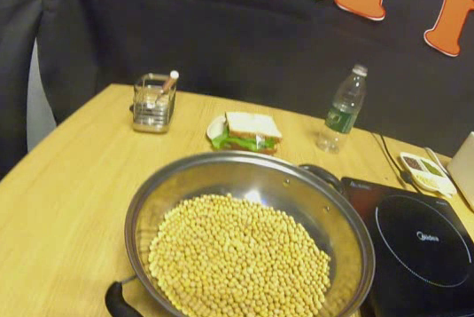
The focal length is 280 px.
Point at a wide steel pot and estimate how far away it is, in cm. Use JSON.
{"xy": [247, 175], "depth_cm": 35.9}
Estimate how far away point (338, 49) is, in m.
0.554
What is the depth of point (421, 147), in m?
0.712
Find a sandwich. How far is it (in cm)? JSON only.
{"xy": [251, 132], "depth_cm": 45.8}
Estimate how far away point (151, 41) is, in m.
0.574
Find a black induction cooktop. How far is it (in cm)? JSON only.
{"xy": [432, 297], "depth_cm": 23.4}
